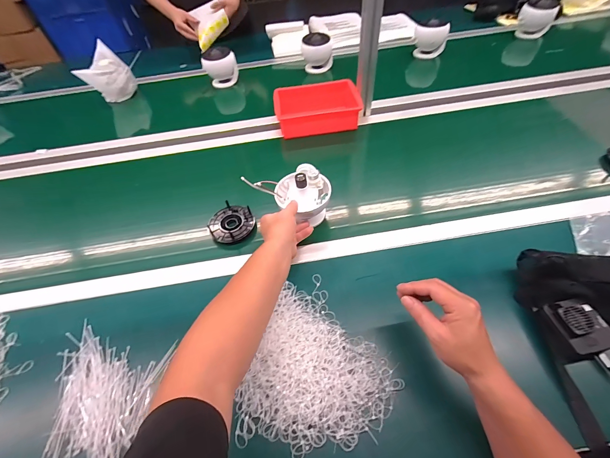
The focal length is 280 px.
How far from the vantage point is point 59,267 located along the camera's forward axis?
0.625 metres

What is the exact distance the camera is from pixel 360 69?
766 millimetres

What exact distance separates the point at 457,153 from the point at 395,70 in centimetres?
55.9

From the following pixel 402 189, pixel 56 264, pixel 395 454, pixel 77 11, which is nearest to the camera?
pixel 395 454

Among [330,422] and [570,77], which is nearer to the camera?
[330,422]

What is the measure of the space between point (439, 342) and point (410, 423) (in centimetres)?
17.2

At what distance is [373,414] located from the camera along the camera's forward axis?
400 millimetres

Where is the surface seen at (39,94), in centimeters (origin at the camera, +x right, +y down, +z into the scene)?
(-121.1, -61.4, 128.2)

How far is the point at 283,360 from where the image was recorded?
16.81 inches

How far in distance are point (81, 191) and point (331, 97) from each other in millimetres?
1159

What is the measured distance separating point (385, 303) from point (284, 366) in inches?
8.68

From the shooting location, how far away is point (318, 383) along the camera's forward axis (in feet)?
1.361

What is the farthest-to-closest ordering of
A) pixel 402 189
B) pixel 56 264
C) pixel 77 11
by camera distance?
pixel 77 11
pixel 402 189
pixel 56 264

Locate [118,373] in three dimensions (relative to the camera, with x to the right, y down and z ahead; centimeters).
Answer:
(-30.6, 23.7, 46.1)

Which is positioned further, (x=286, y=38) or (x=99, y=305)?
(x=286, y=38)

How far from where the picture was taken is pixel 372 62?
0.745 m

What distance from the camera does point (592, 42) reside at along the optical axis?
3.991 feet

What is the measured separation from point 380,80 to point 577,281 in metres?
1.086

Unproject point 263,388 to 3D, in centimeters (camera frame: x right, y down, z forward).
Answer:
(-6.3, 24.0, 42.2)

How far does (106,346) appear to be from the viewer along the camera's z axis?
1.611 ft

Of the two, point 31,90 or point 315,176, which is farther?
point 31,90

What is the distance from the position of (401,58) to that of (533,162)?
0.676 metres

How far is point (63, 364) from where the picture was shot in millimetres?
475
